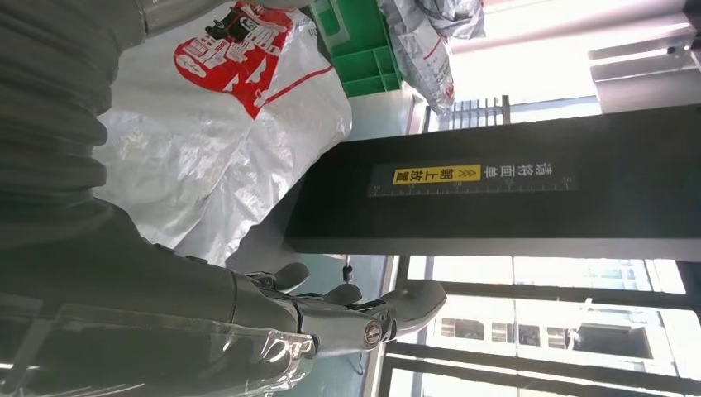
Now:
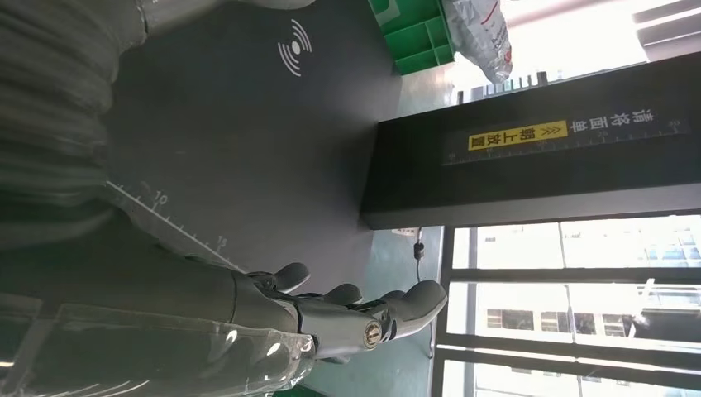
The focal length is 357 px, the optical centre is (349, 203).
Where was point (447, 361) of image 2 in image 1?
[396, 371]
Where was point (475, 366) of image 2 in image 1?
[423, 376]
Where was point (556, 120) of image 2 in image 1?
[473, 163]
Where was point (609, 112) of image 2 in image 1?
[519, 161]
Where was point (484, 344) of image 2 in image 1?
[433, 354]
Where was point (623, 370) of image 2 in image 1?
[560, 383]
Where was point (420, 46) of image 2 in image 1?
[368, 71]
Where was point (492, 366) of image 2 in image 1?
[440, 377]
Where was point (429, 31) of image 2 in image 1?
[377, 59]
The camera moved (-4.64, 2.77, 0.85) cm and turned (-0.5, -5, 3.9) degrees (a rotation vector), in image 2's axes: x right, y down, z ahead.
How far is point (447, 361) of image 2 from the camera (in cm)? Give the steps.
Match in image 1: (396, 371)
Lens distortion: small
Without the rotation = (396, 371) rotated by (0.5, 5, -3.9) degrees = (439, 365)
Parallax in x = 439 - 447 = -8 px, too small to triangulate
Depth ~ 271.9 cm
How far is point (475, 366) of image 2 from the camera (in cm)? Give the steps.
Match in image 1: (423, 376)
Lens distortion: small
Without the rotation = (423, 376) rotated by (0.5, 5, -3.9) degrees = (468, 370)
Parallax in x = 468 - 475 = -7 px, too small to triangulate
Depth ~ 266.8 cm
